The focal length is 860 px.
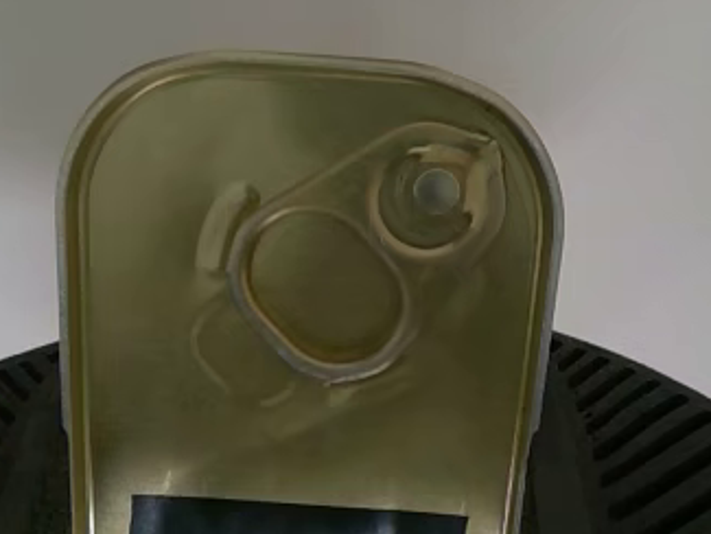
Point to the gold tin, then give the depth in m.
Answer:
(311,436), 0.095 m

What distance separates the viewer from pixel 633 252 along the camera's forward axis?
0.645 feet

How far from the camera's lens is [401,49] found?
185 millimetres

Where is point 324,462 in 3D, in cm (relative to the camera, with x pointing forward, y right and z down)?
(9.6, -0.3, 2.2)

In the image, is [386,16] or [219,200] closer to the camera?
[219,200]

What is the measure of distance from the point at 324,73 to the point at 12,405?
53 millimetres

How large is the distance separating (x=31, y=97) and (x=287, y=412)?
0.115 meters

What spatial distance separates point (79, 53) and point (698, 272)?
145mm

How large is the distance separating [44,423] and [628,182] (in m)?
0.142

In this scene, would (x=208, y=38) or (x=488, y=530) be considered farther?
(x=208, y=38)

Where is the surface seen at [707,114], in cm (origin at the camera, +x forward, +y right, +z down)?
(19.4, 8.0, -3.4)

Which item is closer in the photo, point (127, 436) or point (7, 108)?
point (127, 436)

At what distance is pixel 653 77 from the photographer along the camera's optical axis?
7.54 inches

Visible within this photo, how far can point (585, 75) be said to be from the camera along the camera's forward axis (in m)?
0.190

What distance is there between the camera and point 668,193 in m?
0.195

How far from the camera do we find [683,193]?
0.642 ft

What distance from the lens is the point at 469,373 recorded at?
0.311 ft

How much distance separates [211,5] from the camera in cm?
18.0
